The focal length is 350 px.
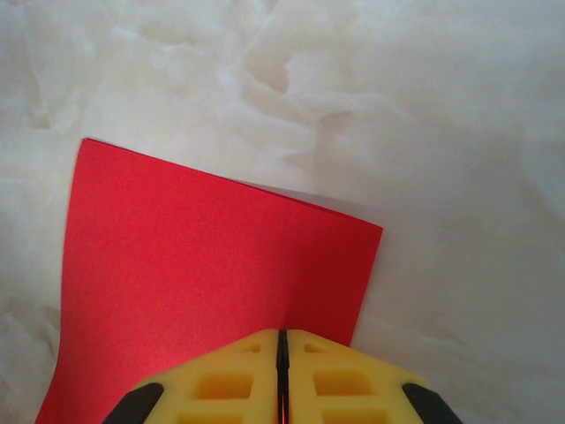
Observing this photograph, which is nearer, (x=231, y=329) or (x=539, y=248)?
(x=539, y=248)

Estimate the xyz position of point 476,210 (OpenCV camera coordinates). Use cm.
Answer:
(4.2, -0.1, 7.6)

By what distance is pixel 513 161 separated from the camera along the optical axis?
7.2 cm

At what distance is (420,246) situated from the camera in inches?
3.16

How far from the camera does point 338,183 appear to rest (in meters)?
0.086

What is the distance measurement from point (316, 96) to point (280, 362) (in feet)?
0.209

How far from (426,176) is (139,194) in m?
0.082

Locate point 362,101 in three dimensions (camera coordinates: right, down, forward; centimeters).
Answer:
(1.9, -2.7, 8.2)

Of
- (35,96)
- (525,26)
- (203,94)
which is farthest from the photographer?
(35,96)

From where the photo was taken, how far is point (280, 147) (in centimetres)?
9.0

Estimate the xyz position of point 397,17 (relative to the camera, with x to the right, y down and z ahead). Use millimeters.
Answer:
(26, -45, 77)

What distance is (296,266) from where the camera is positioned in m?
0.090

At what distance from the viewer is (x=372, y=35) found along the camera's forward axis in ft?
0.261

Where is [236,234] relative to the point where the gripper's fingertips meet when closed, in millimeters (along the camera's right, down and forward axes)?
(-13, -30, 2)

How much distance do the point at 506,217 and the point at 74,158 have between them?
0.415ft

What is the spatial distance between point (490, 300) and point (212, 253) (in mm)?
70

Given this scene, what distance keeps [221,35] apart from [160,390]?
86 millimetres

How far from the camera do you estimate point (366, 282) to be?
0.278 feet

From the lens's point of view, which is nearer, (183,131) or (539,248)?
(539,248)

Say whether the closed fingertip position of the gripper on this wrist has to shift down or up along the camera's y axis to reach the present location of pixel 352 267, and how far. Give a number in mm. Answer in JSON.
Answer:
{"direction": "up", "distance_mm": 23}

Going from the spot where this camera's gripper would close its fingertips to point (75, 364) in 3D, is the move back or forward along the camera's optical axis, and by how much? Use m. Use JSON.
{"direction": "forward", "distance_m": 0.032}

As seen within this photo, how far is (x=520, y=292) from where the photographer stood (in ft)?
0.243

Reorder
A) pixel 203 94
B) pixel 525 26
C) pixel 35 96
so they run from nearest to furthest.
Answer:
1. pixel 525 26
2. pixel 203 94
3. pixel 35 96

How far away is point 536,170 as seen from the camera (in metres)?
0.071

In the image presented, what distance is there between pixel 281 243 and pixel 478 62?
0.198ft

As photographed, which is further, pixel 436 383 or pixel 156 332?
pixel 156 332

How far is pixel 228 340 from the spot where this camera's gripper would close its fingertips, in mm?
18
